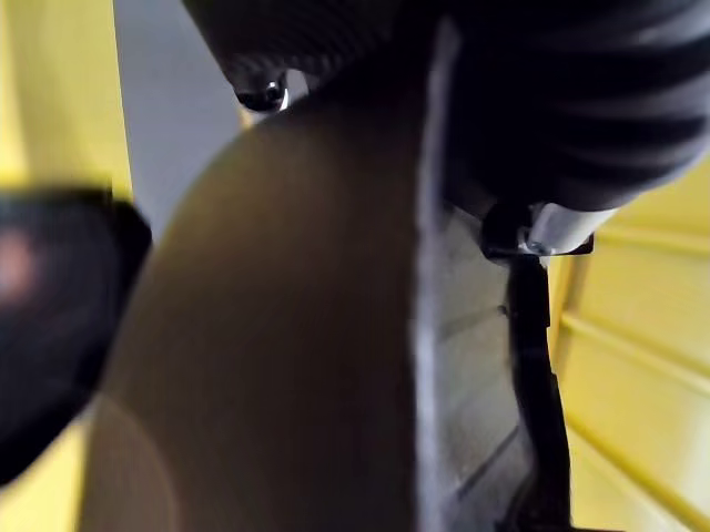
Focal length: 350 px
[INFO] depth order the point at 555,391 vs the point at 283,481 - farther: point at 555,391
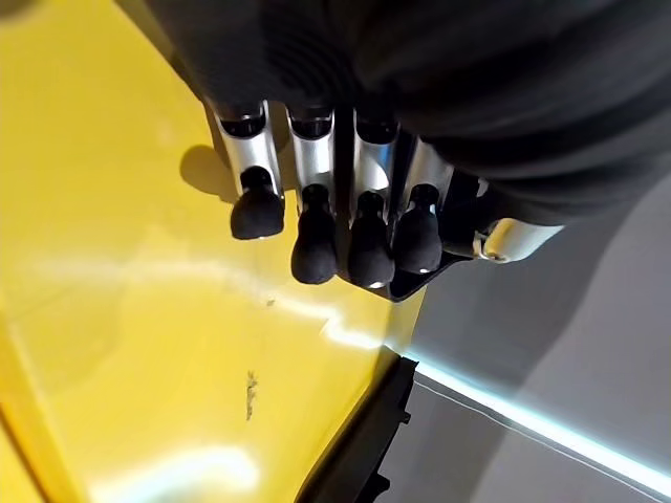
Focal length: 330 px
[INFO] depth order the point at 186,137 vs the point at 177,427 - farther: point at 177,427
